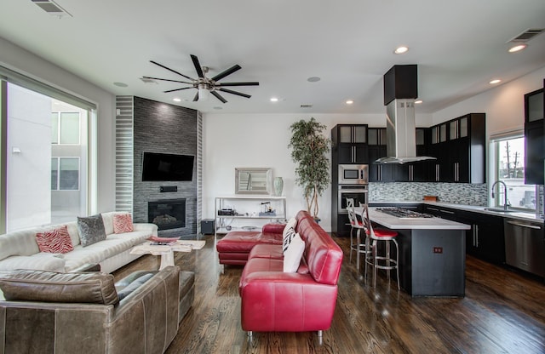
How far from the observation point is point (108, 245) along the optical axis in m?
3.48

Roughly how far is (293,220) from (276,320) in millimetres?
1758

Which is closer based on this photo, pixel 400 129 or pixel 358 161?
pixel 400 129

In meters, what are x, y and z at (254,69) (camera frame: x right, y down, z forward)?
(-0.29, -1.71, 3.69)

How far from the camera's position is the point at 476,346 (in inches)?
78.9

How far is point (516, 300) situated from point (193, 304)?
3.80 metres

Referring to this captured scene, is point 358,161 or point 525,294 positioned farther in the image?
point 358,161

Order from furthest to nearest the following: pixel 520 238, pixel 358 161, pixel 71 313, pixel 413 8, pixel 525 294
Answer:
1. pixel 358 161
2. pixel 520 238
3. pixel 525 294
4. pixel 413 8
5. pixel 71 313

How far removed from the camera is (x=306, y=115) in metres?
6.24

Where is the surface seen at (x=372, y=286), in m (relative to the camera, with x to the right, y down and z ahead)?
(1.35, 1.48, 3.13)

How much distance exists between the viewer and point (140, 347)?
4.92 feet

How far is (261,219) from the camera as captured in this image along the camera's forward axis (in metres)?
6.22

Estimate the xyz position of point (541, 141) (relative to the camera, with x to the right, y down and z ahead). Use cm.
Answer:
(383, -50, 331)

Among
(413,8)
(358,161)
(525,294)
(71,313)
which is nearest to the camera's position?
(71,313)

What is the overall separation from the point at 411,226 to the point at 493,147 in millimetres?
3496

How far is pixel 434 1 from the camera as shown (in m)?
2.22

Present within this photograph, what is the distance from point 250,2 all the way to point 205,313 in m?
3.20

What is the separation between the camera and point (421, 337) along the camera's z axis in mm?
2115

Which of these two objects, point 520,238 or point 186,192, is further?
point 186,192

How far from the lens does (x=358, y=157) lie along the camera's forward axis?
18.8 ft

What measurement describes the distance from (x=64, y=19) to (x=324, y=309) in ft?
13.2

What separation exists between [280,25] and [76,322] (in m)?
3.07

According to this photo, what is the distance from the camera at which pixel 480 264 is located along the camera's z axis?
3.97 meters
